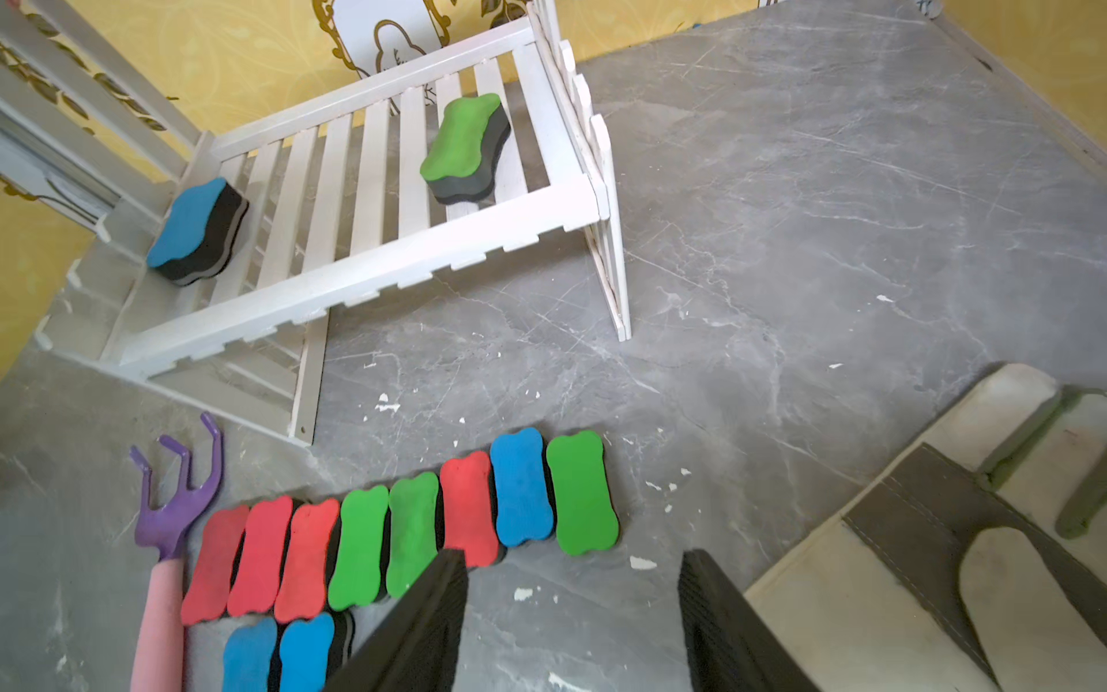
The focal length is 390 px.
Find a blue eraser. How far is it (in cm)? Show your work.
Position in the image: (524, 512)
Edge pixels: (496, 490), (546, 483)
Size in the image = sqrt((546 - 496)^2 + (490 - 483)^2) = 50 px
Actual size ≈ 3.5 cm
Distance = focal length * actual size / size in the image = 390 * 3.5 / 50 = 27.3 cm
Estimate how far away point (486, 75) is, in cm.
29.3
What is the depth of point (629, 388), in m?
0.301
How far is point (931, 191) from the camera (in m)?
0.331
